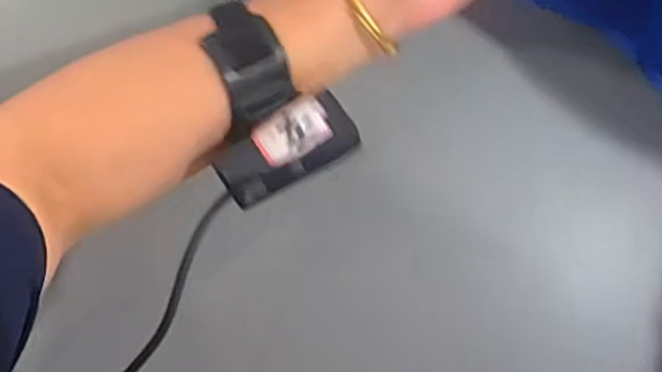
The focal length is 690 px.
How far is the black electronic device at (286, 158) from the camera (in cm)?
33.9
